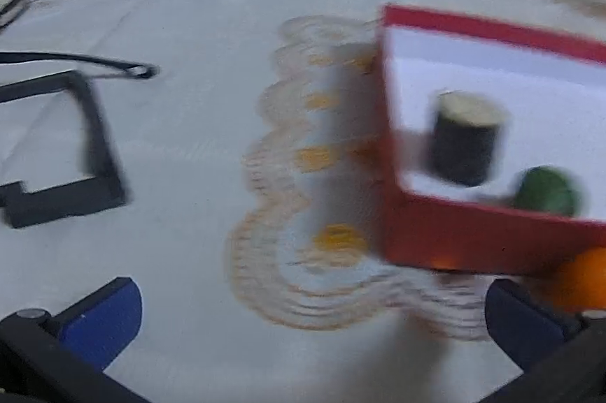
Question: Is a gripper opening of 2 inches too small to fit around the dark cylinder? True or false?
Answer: False

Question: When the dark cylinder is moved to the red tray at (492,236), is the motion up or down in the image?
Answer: Down

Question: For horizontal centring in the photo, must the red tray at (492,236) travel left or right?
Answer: Left

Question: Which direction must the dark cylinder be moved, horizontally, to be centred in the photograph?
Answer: Left

